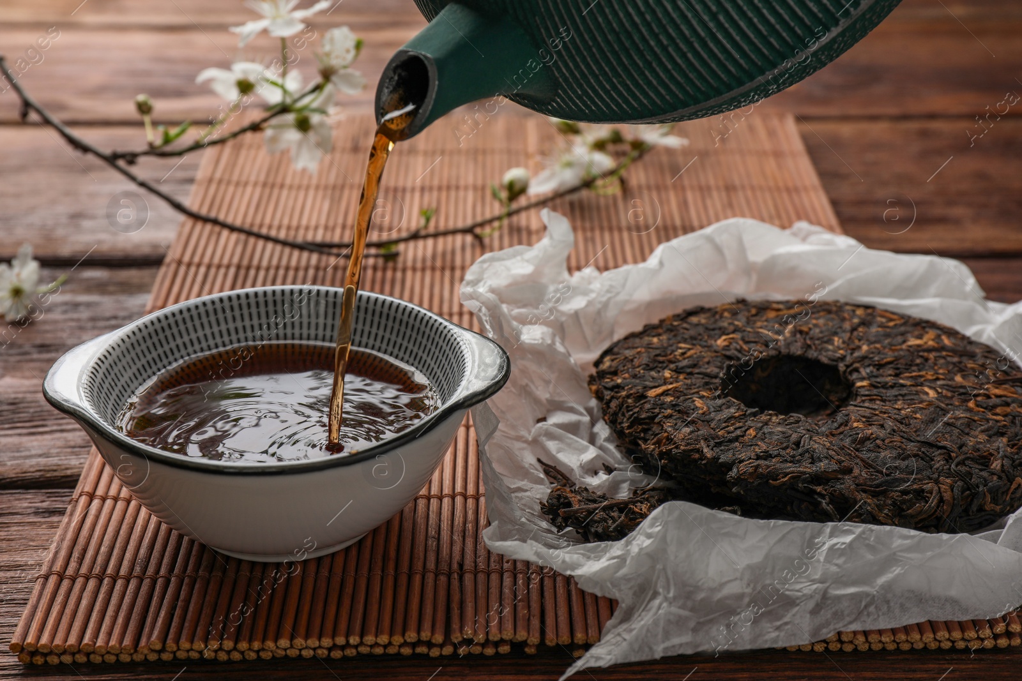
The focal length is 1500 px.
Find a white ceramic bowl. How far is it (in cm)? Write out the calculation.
Location: (284, 486)
Edge pixels: (59, 408), (505, 380)
Span in pixels = sqrt((505 - 59)^2 + (408 - 380)^2) = 447 px
Actual span ≈ 13.3 cm
Distance = focal length * actual span / span in pixels = 1500 * 13.3 / 447 = 44.6 cm
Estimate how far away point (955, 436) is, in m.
0.479
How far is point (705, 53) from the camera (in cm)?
41.2
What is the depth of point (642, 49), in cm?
41.3
